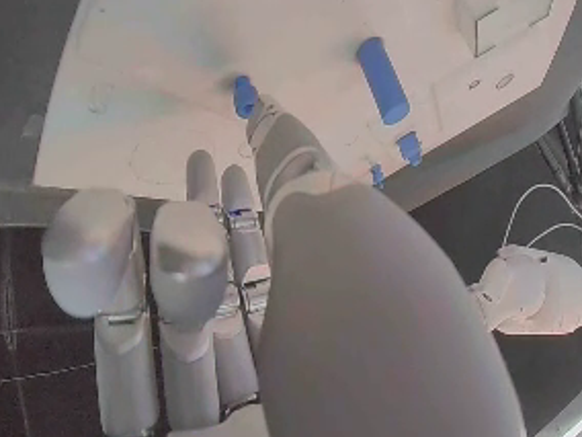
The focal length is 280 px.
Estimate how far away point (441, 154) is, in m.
0.417
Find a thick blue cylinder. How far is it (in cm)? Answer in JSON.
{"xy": [386, 89], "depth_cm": 13.2}
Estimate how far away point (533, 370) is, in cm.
76.1
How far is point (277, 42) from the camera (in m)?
0.133
